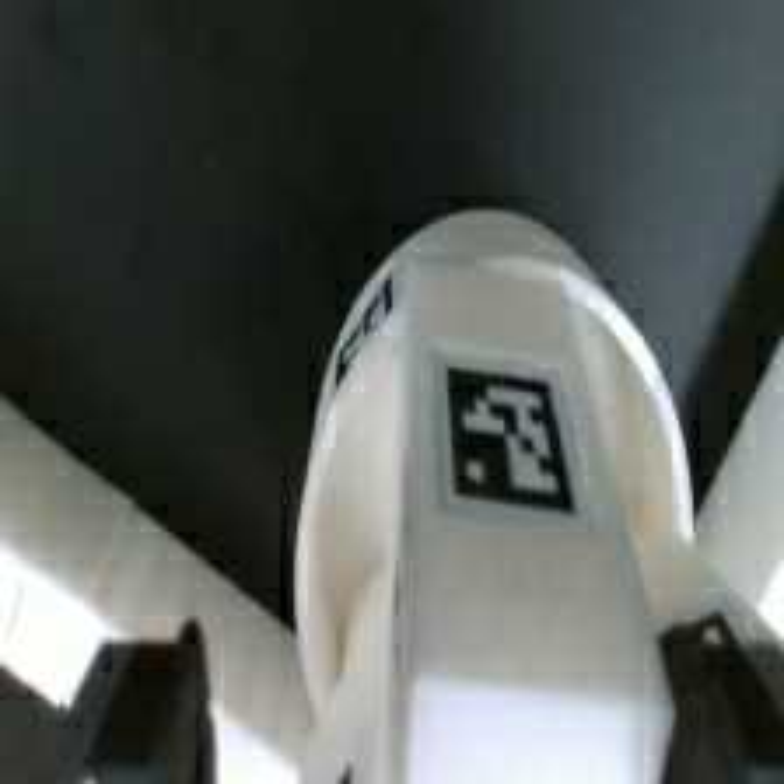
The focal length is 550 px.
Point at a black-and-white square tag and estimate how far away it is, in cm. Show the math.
Location: (509, 435)
Edges: (441, 446), (570, 439)
Apparent size = sqrt((570 - 441)^2 + (446 - 439)^2) = 129 px
Physical size: about 2.4 cm
Distance from the camera = focal length * physical size / apparent size = 550 * 2.4 / 129 = 10.2 cm
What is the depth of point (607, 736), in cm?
7.5
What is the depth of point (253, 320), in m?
0.16
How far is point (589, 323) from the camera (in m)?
0.14
